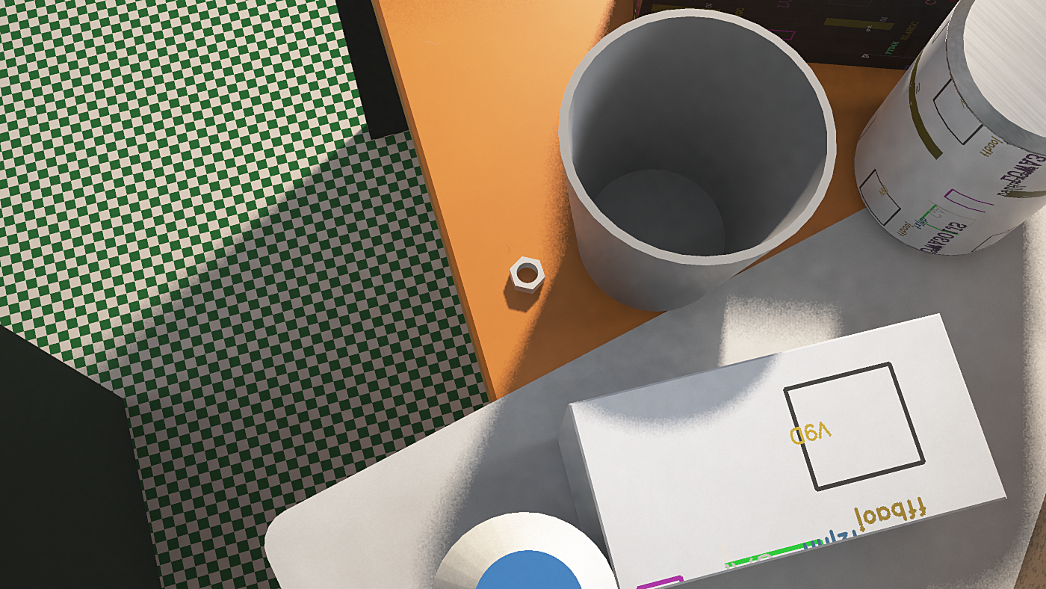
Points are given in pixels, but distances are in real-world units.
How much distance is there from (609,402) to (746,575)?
107mm

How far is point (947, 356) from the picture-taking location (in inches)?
15.11

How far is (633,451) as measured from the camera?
372mm

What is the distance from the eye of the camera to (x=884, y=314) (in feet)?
1.52

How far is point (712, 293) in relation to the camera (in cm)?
46.3

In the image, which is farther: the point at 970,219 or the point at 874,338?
the point at 970,219

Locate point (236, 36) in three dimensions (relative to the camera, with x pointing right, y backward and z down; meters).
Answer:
(-0.329, -1.288, -0.296)

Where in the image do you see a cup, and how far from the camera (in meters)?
[690,153], 0.457 meters

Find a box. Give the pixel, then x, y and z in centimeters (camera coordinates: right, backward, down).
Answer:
(777, 455), at (8.5, -37.3, 5.4)

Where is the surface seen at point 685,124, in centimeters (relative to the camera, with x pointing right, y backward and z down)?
(6.4, -44.0, -6.7)

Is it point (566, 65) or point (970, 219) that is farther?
point (566, 65)

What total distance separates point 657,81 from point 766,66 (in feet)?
0.14

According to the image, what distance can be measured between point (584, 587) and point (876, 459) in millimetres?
117

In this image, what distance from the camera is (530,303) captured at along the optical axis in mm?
460

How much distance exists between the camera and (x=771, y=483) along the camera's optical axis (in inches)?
14.57

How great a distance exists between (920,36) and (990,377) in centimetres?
14.3

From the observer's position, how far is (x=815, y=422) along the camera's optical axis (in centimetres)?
37.6

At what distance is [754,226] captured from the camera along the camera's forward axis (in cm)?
42.9

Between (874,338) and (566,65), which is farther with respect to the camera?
(566,65)
